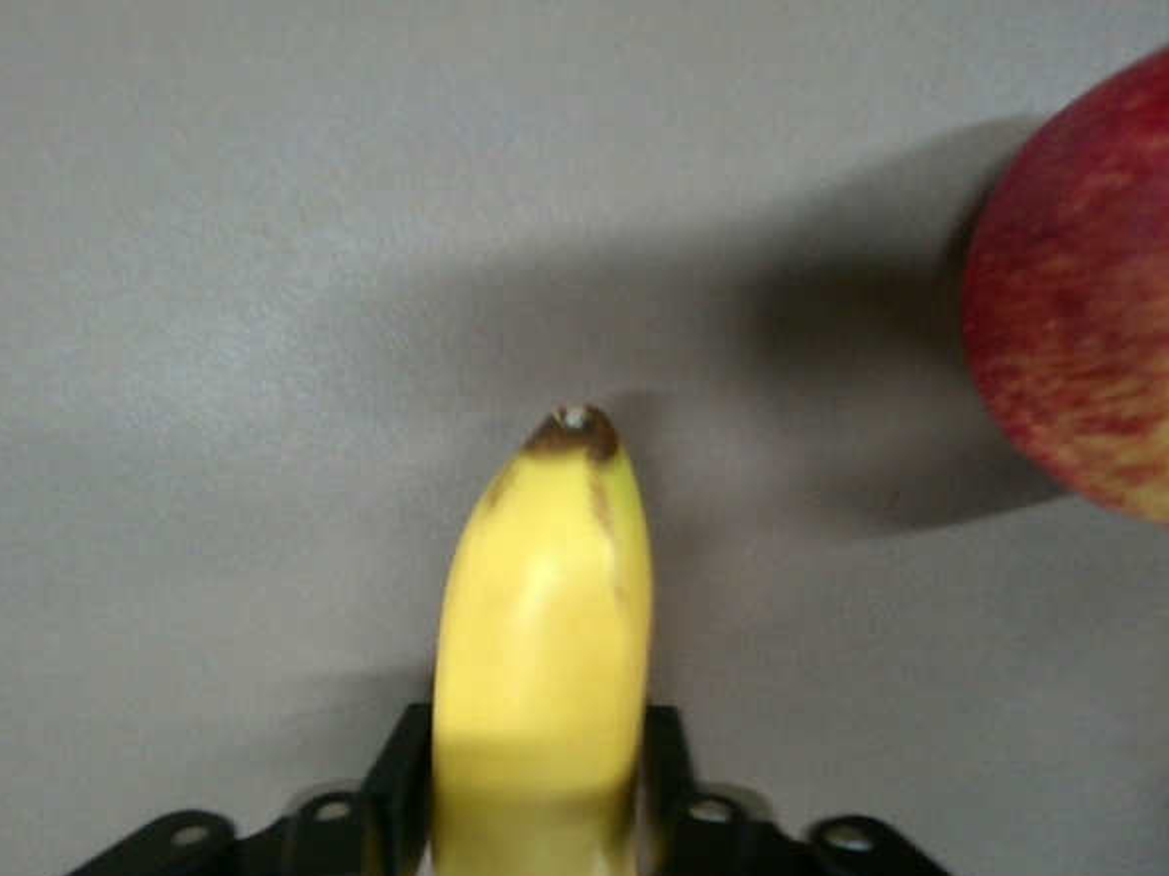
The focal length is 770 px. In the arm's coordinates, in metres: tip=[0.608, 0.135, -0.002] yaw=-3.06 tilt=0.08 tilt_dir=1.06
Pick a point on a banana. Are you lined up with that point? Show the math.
Banana: at (549, 585)
Going straight down, the gripper lands at: (540, 774)
Gap right in the image ≈ 0.006 m
Gap up in the image ≈ 0.050 m
Image right, in the arm's axes = (cos(yaw), sin(yaw)) = (cos(-3.06), sin(-3.06)) = (-0.997, -0.082)
Image up, in the arm's axes = (-sin(yaw), cos(yaw)) = (0.082, -0.997)
Move = gap right · image right + gap up · image up = 0.006 · (-0.997, -0.082) + 0.050 · (0.082, -0.997) = (-0.002, -0.050) m
New position = tip + move = (0.608, 0.135) + (-0.002, -0.050) = (0.606, 0.085) m
Length of the move = √((-0.002)² + (-0.050)²) = 0.050 m
Lined up (within 0.02 m)? 0.050 ≥ 0.02, so no
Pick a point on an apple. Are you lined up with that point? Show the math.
Apple: at (1090, 258)
Going straight down, the gripper lands at: (540, 774)
Gap right in the image ≈ 0.076 m
Gap up in the image ≈ 0.099 m
Image right, in the arm's axes = (cos(yaw), sin(yaw)) = (cos(-3.06), sin(-3.06)) = (-0.997, -0.082)
Image up, in the arm's axes = (-sin(yaw), cos(yaw)) = (0.082, -0.997)
Move = gap right · image right + gap up · image up = 0.076 · (-0.997, -0.082) + 0.099 · (0.082, -0.997) = (-0.068, -0.105) m
New position = tip + move = (0.608, 0.135) + (-0.068, -0.105) = (0.540, 0.030) m
Length of the move = √((-0.068)² + (-0.105)²) = 0.125 m
Lined up (within 0.02 m)? 0.125 ≥ 0.02, so no
